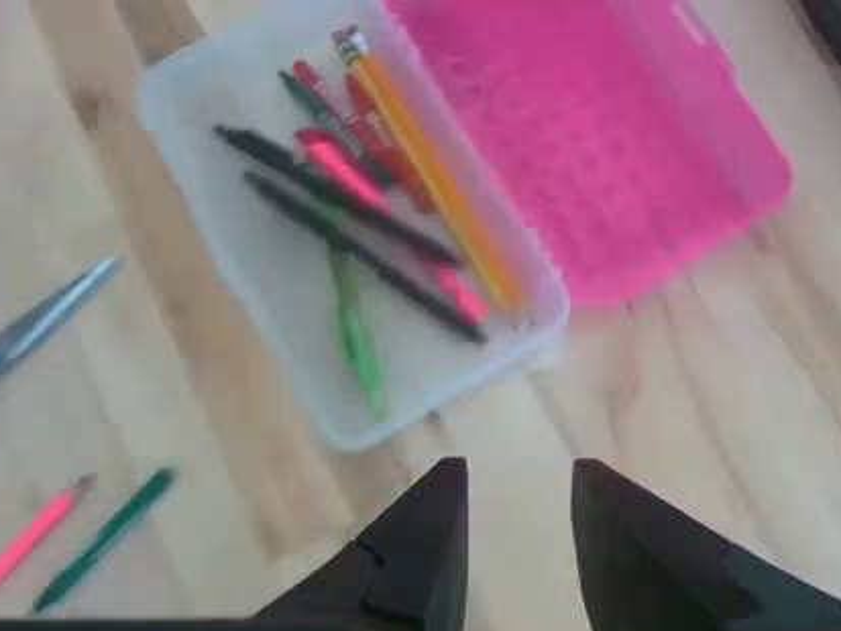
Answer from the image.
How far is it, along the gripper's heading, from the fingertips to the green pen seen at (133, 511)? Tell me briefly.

Estimated 179 mm.

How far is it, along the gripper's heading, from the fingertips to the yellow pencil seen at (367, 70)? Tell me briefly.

Estimated 291 mm.

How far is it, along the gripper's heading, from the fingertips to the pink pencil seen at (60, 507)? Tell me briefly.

Estimated 178 mm.

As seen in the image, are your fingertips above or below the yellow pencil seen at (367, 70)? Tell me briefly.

In the image, the fingertips are below the yellow pencil seen at (367, 70).

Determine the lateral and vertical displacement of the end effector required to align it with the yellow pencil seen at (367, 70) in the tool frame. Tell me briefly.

Shift 60 mm to the left and 84 mm up.

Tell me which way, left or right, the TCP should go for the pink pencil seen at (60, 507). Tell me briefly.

Confirmed: left.

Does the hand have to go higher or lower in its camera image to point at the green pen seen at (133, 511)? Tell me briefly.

Go down.

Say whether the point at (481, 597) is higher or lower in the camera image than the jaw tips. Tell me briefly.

The point at (481, 597) is lower in the camera image.

